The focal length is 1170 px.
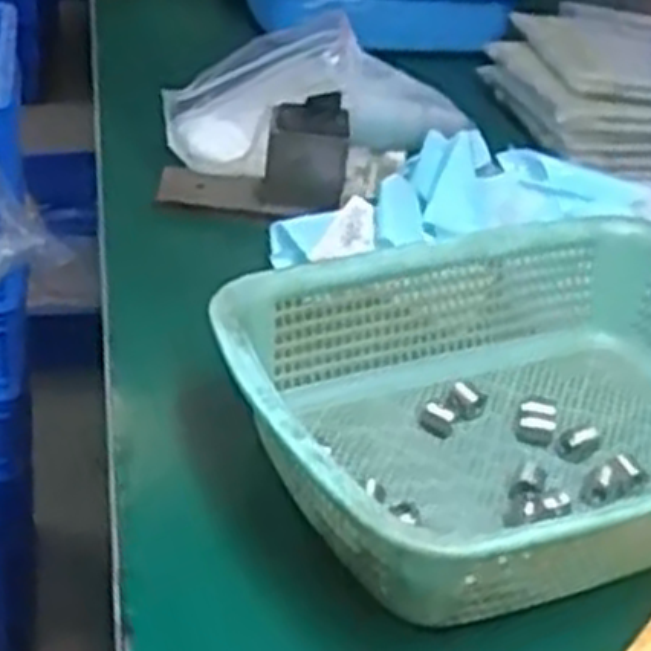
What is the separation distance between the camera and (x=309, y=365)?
2.069 ft

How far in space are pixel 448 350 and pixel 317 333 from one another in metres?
0.088

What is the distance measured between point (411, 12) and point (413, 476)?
2.352ft

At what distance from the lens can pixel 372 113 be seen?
0.846 m

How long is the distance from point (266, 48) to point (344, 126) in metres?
0.089

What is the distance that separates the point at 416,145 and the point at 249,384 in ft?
1.398

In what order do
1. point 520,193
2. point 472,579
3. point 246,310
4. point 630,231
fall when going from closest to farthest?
point 472,579 < point 246,310 < point 630,231 < point 520,193

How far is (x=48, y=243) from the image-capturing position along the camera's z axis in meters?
0.862

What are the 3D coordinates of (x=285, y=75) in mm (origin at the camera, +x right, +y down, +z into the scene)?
(-29, -179, 838)

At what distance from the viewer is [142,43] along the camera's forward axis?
4.183 ft

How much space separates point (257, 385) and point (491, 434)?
0.172 meters

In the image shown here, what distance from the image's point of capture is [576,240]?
67.0 cm

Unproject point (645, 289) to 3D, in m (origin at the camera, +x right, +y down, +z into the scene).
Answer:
(0.184, -0.021, 0.674)

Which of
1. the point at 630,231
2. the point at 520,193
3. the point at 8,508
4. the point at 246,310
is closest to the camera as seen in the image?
the point at 246,310

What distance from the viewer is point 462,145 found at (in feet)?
2.849

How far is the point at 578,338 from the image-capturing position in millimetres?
686

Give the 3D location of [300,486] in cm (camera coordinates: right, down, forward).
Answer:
(-1.2, 7.5, 54.7)

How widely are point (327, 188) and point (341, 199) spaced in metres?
0.013

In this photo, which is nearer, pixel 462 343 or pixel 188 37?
pixel 462 343

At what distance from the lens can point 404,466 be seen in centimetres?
59.4

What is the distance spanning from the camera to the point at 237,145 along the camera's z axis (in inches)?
34.34

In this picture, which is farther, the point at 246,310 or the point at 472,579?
the point at 246,310

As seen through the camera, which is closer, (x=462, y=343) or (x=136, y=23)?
(x=462, y=343)
